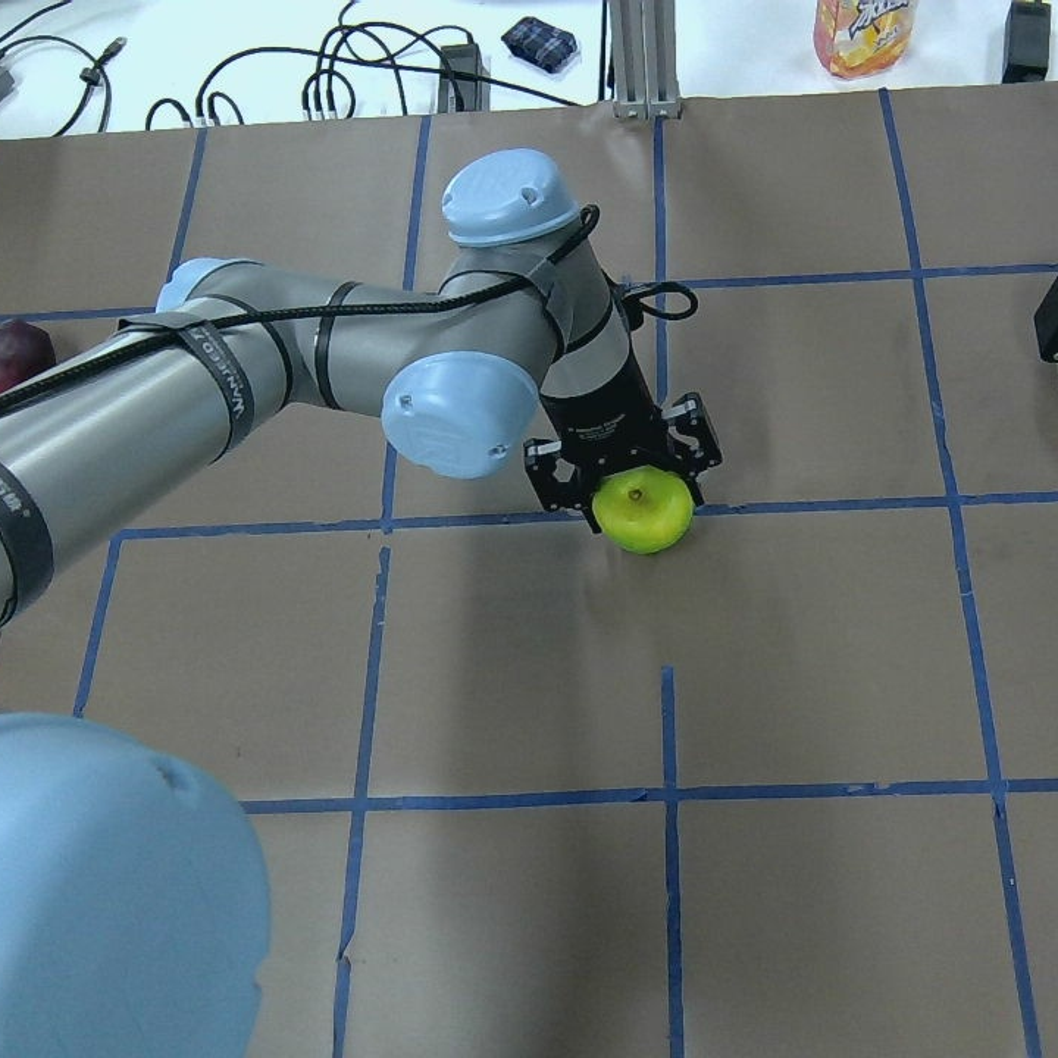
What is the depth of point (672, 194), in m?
1.03
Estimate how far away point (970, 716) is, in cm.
80.0
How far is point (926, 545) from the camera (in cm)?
86.1
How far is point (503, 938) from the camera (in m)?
0.75
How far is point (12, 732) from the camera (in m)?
0.25
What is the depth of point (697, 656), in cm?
82.9
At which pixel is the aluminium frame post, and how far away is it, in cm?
(644, 55), 99.5 cm
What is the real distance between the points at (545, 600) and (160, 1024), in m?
0.61
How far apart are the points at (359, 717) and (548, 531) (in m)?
0.22
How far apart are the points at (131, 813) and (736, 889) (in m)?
0.58
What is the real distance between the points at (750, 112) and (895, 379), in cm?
34.5
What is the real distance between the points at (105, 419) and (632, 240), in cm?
64.9
